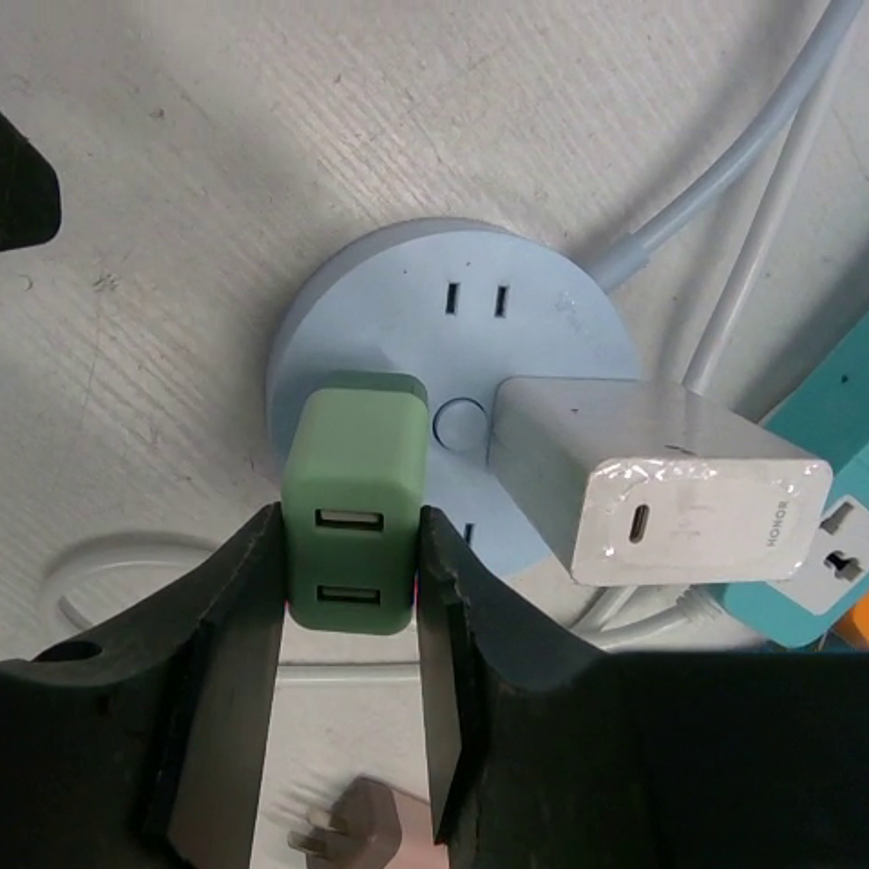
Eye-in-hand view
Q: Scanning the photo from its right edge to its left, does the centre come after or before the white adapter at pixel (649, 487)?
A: after
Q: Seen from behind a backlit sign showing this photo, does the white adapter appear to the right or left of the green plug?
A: left
